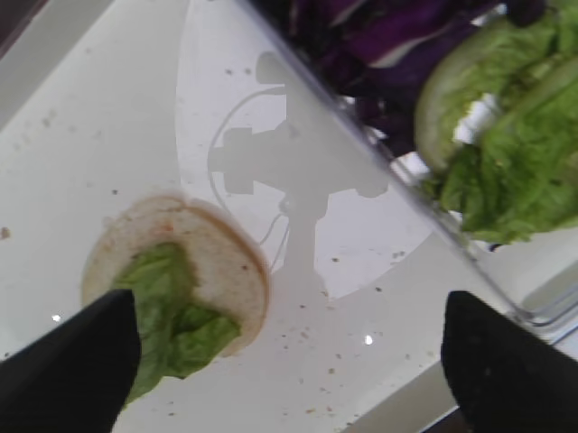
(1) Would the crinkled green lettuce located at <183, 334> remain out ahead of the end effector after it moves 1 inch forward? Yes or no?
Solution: yes
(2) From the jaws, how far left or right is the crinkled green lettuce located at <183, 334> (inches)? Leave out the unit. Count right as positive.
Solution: -2.0
